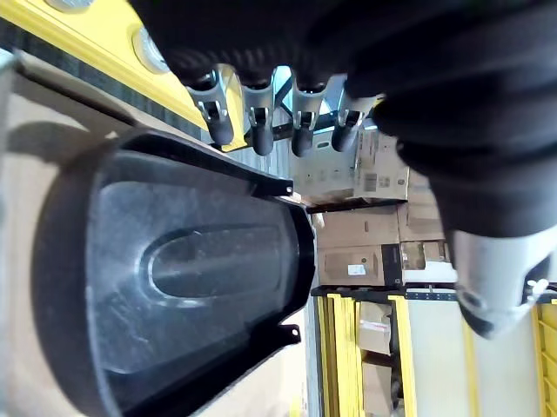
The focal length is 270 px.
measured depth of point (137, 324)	7 in
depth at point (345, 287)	61 in
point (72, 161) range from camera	6 in
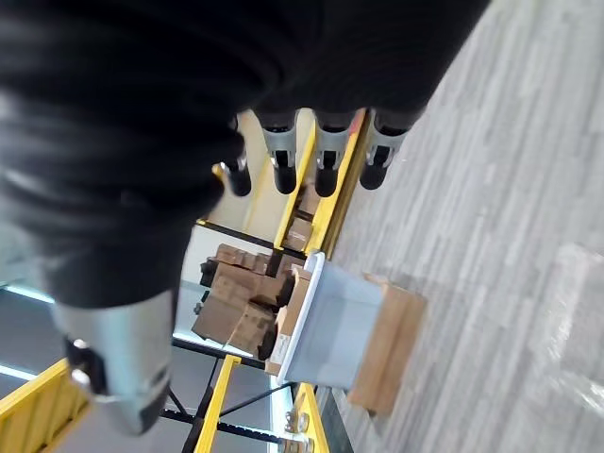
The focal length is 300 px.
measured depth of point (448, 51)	3 in
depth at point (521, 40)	42 in
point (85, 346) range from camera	4 in
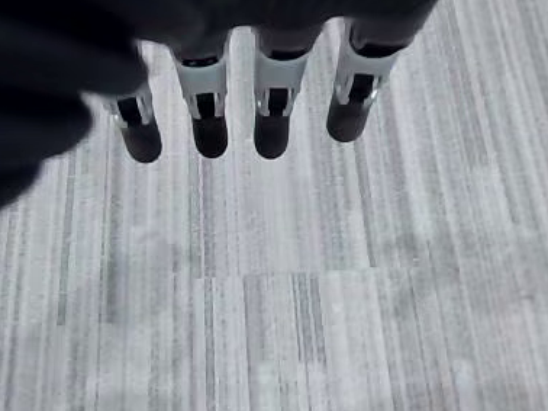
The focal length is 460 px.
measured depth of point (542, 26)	29 in
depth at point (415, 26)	4 in
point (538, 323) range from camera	24 in
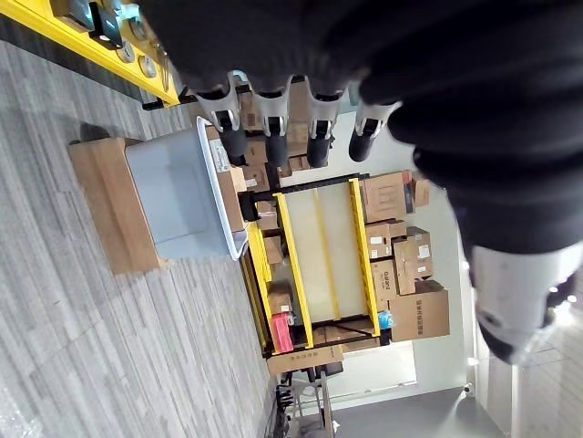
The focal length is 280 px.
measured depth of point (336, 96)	5 in
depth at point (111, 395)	35 in
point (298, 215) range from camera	115 in
